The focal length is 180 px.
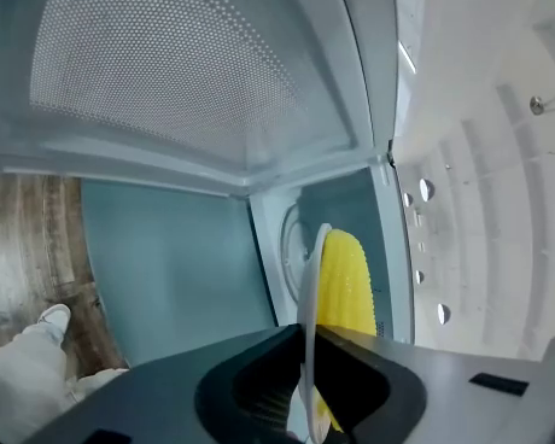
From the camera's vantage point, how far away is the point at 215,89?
0.103 m

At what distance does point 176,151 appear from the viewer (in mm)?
166

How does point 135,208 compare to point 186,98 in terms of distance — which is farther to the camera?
point 135,208

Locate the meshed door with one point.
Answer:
(175, 56)

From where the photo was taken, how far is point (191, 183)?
0.764 feet

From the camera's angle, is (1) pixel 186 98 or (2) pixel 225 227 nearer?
(1) pixel 186 98

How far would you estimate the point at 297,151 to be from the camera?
202 millimetres

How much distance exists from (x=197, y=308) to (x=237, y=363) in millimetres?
192

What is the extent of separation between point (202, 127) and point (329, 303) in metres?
0.161

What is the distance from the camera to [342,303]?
10.0 centimetres

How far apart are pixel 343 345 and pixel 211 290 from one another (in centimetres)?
21.8

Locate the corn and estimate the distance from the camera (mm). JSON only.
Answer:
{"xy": [348, 285], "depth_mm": 104}

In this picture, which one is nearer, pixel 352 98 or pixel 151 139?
pixel 352 98

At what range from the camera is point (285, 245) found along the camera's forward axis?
34.0 cm

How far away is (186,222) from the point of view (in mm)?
236

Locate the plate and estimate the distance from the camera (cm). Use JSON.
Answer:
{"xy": [311, 294], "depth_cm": 9.6}

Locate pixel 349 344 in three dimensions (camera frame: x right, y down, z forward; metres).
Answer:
(0.031, 0.055, 0.067)

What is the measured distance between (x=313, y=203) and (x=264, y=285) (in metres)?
0.230

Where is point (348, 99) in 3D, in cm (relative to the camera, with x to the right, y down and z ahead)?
(4.8, -9.1, 11.6)

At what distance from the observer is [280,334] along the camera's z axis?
0.084m
